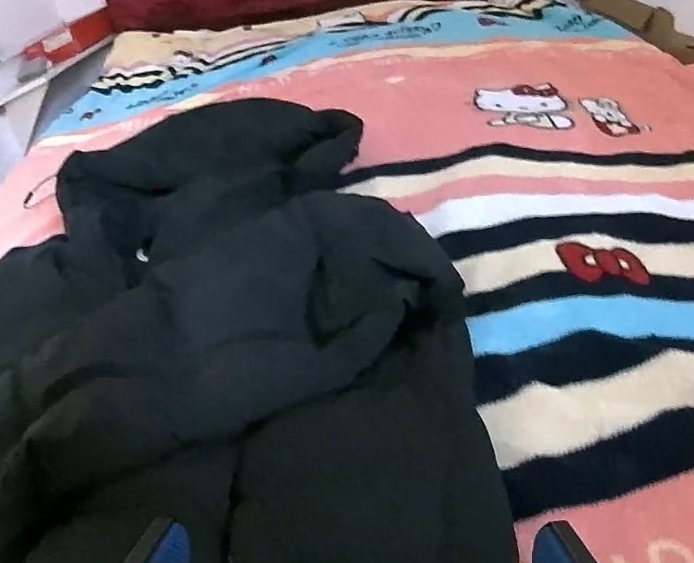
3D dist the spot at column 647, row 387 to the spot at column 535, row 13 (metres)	1.216
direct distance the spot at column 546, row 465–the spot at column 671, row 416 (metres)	0.081
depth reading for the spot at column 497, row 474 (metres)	0.199
